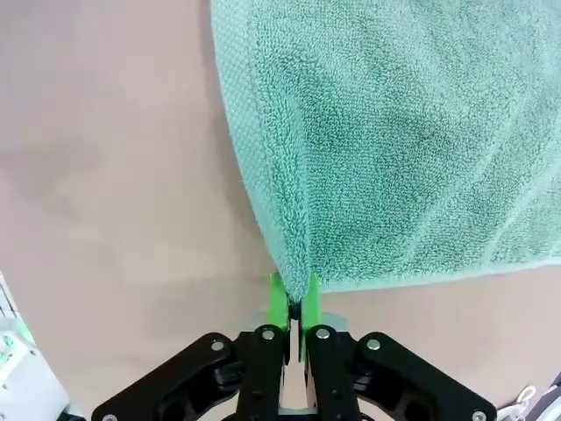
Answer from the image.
Question: How far away from the viewer does the towel @ (394, 132) sit? No need to be exact.
Answer: 13 cm

Question: How far away from the viewer does point (151, 210) sit? No need to be exact.
Answer: 15 cm

Question: How far away from the viewer does point (377, 110) sit? No need to be exact.
Answer: 13 cm

Question: How far away from the viewer does point (124, 151) sit? No need to be exact.
Answer: 13 cm

Question: How far away from the viewer does point (217, 85) sit? No need to be exact.
Answer: 13 cm

Question: How far away from the viewer does point (450, 60) sit? No need to be exact.
Answer: 12 cm

Question: What's the depth to point (65, 159)? No need to be exact.
Answer: 13 cm

Question: From the camera's point of view, is point (444, 72) more than 32 cm away? Yes or no?
Answer: No

